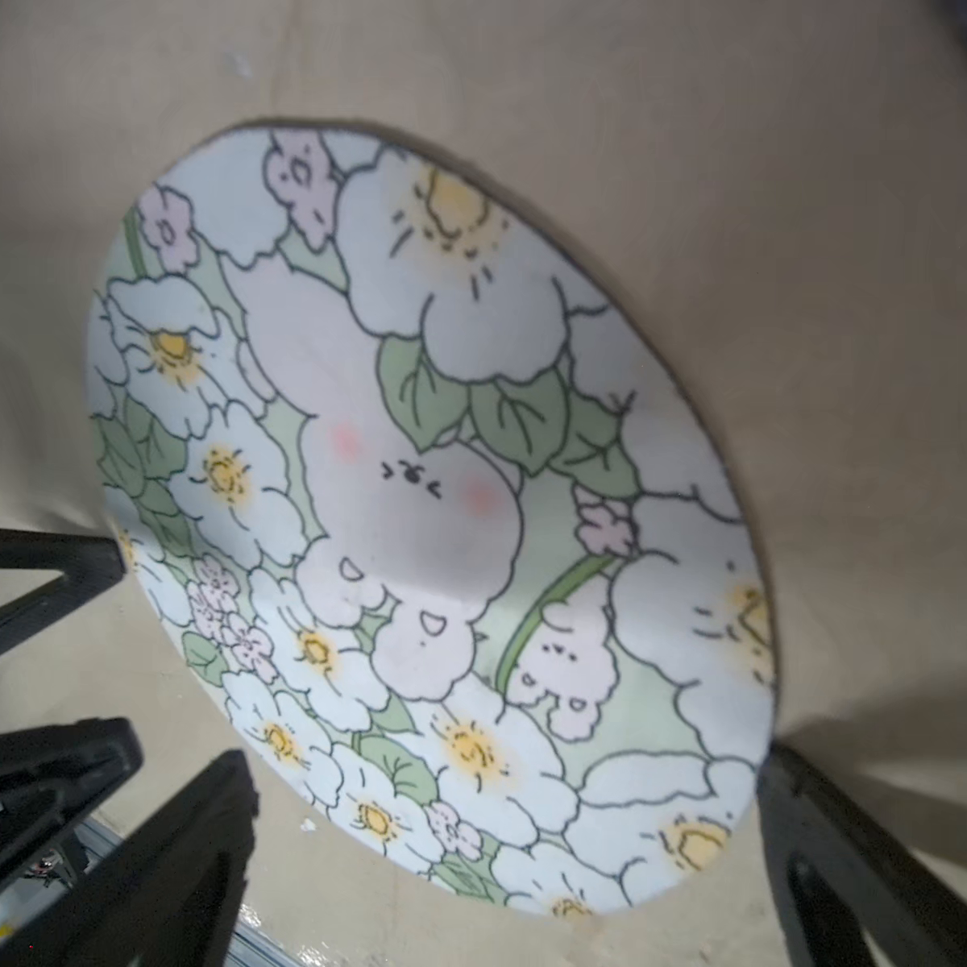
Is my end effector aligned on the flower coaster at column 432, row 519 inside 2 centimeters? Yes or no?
no
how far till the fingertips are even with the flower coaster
Estimated 2.2 centimeters.
